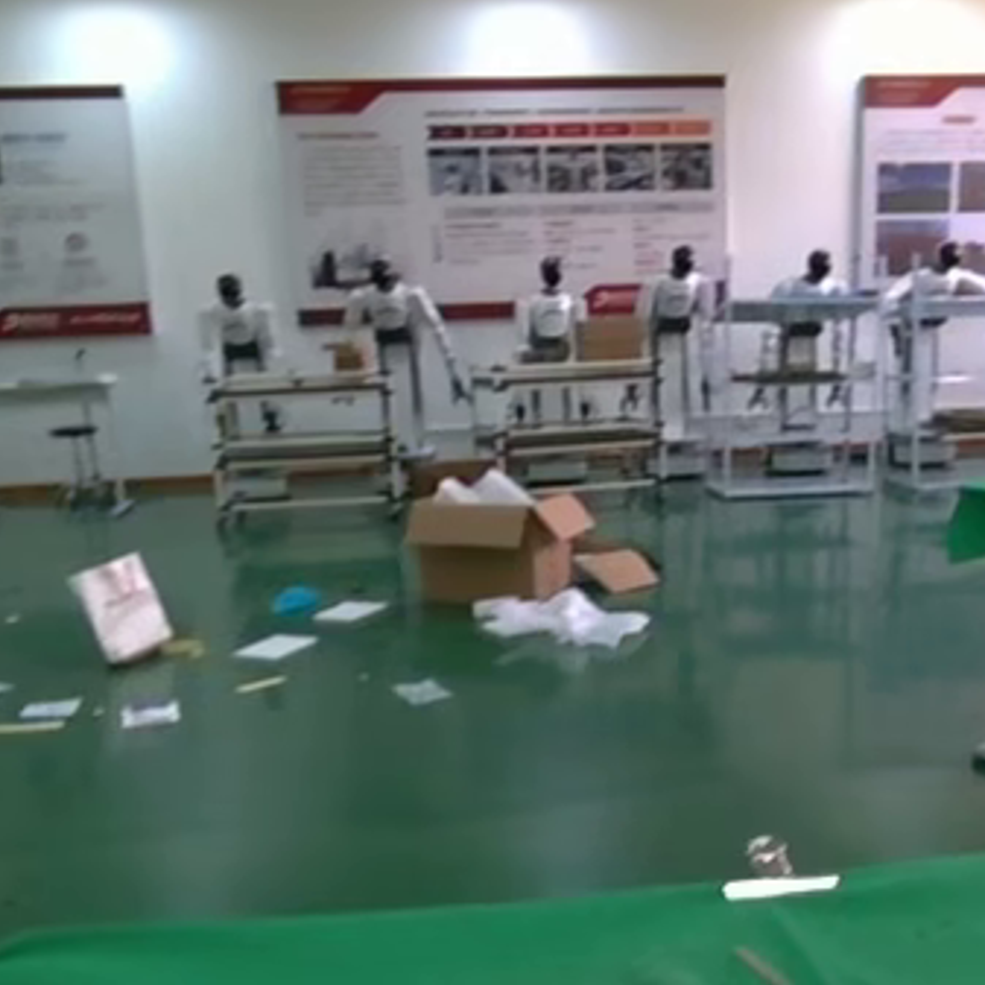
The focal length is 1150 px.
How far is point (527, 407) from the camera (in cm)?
745.7
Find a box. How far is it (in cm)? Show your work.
Location: (477, 550)
Edge pixels: (417, 553), (571, 546)
Apparent span = sqrt((571 - 417)**2 + (553 - 546)**2) = 154 px
Real span ~ 62.5 cm
Depth = focal length * real span / apparent span = 1150 * 62.5 / 154 = 466.7 cm
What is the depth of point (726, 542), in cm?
570.4
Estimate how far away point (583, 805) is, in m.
2.828
